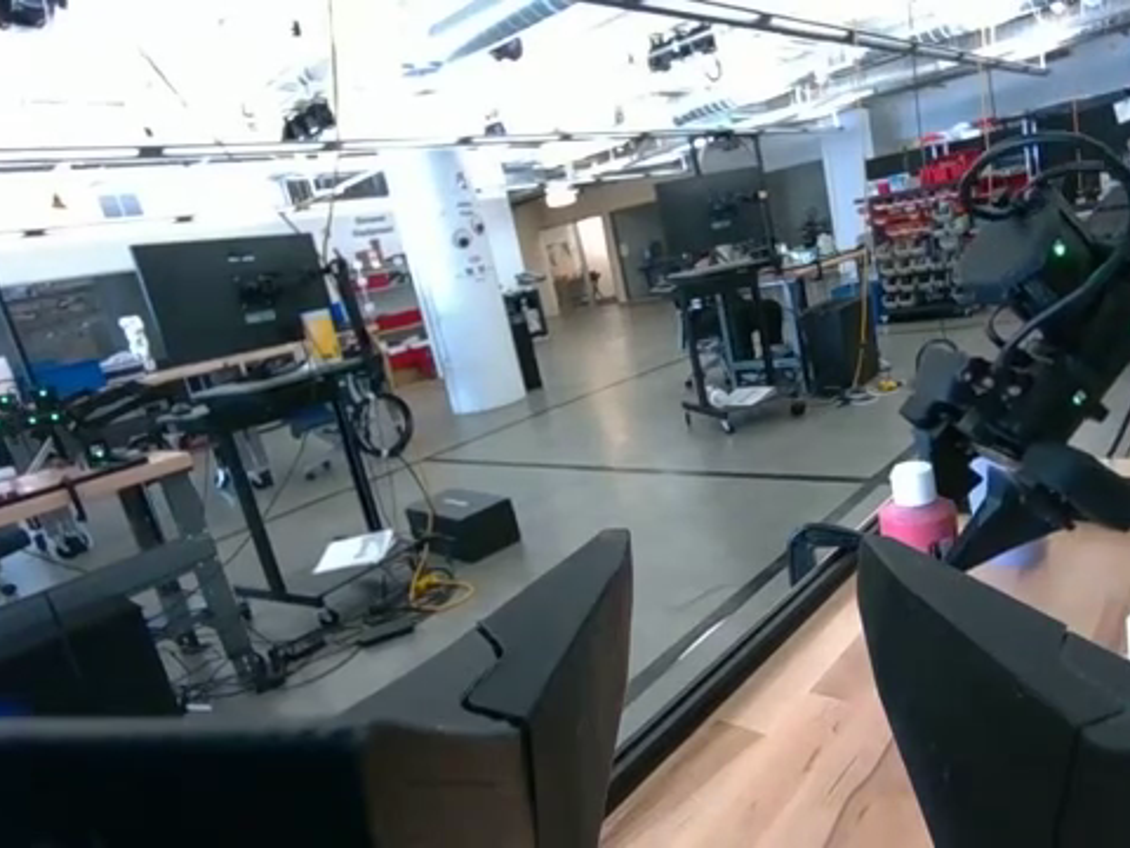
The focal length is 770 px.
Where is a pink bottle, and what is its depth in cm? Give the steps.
Position in the image: (919, 517)
Edge pixels: (891, 498), (956, 516)
Apparent size = √((956 - 891)² + (516 - 498)²) = 67 px
Actual size ≈ 4.2 cm
Depth = focal length · actual size / apparent size = 770 · 4.2 / 67 = 48.3 cm
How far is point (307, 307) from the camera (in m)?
2.876
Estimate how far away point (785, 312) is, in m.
4.251
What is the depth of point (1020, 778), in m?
0.066
